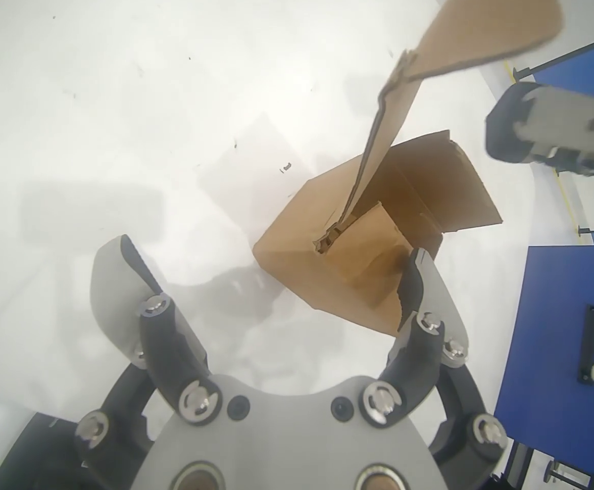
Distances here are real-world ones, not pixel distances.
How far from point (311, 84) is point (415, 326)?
0.21 metres

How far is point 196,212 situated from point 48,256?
0.08 meters

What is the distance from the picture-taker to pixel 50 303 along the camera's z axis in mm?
120

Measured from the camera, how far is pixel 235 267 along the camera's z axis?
0.17 meters

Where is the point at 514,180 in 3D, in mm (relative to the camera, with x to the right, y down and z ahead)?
(419, -124, 453)

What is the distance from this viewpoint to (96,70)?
0.13 m

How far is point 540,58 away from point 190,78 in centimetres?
356.2

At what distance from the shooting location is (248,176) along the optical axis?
0.589ft

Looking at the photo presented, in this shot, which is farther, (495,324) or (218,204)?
(495,324)

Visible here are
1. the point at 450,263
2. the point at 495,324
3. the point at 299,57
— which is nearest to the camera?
the point at 299,57

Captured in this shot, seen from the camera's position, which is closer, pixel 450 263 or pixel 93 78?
pixel 93 78

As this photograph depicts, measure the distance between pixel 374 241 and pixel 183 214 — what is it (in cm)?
11.9

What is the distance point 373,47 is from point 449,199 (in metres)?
0.23

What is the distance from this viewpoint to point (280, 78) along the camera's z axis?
195mm

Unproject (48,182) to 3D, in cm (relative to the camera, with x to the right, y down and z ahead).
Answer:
(-13.2, -3.3, 11.9)

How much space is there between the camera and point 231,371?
170mm

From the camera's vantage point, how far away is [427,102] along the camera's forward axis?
30.5 cm

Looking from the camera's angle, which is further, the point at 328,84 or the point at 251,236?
the point at 328,84

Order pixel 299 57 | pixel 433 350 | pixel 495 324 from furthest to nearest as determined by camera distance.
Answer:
pixel 495 324
pixel 299 57
pixel 433 350

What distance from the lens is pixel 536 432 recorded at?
38.0cm

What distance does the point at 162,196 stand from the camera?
0.490 feet

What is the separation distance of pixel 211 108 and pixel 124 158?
6.7 cm

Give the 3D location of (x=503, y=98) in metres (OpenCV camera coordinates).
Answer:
(0.160, -0.113, 0.178)
